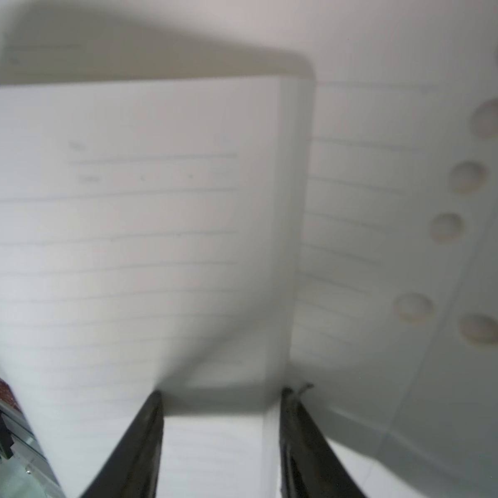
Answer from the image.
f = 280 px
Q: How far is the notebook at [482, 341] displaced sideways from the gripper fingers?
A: Right 57mm
